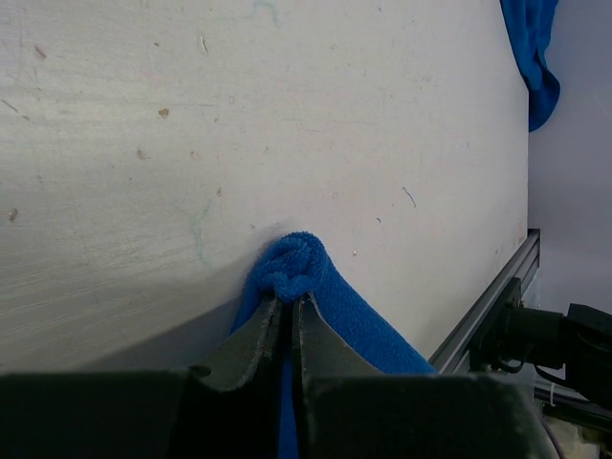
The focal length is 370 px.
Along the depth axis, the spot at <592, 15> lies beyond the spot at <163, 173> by 16.8 inches.
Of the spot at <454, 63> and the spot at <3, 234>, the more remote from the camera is the spot at <454, 63>.
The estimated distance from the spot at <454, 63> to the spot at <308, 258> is 10.0 inches.
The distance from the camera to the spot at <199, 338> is 5.1 inches.
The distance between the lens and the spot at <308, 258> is 5.8 inches.
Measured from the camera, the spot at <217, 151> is 5.2 inches away.
